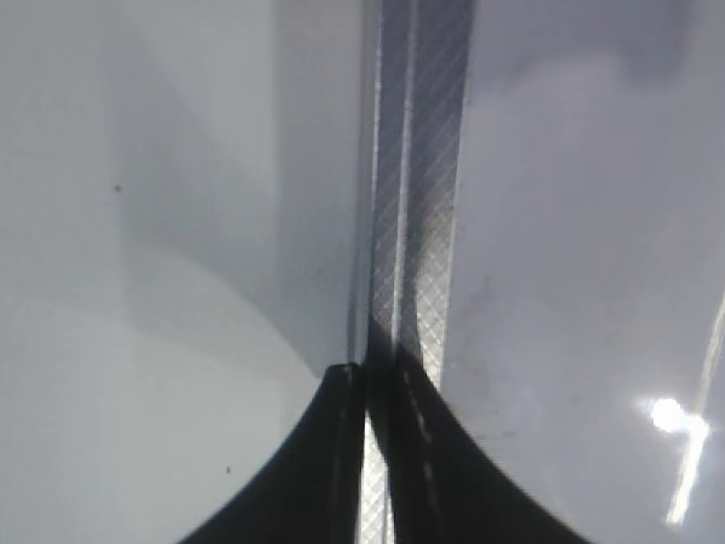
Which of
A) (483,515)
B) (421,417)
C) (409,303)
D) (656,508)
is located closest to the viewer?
(483,515)

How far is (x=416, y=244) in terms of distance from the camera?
11.2 centimetres

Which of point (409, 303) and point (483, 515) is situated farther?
point (409, 303)

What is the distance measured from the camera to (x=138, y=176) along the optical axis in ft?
0.342

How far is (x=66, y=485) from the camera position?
12.7 cm

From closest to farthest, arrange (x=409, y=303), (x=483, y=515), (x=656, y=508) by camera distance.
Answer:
(x=483, y=515) < (x=409, y=303) < (x=656, y=508)

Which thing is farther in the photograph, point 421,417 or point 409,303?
point 409,303

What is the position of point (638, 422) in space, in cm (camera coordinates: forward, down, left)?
(13.7, 3.4, -6.2)

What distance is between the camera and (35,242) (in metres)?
0.107

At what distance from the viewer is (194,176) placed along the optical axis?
10.5cm

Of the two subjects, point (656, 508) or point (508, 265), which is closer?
point (508, 265)

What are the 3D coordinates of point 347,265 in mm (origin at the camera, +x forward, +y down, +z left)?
(116, -1, 3)

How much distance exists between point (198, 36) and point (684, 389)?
124mm

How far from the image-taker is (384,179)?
4.19 inches

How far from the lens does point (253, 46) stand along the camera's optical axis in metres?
0.098

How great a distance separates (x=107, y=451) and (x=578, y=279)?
0.102 metres

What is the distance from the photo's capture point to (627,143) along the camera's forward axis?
111 millimetres

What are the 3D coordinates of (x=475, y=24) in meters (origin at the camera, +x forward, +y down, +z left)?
(0.097, -0.041, -0.019)

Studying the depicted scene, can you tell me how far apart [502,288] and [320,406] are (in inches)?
1.74

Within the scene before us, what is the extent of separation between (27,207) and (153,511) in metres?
0.071

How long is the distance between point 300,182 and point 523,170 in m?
0.041

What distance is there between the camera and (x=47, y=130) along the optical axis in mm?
99
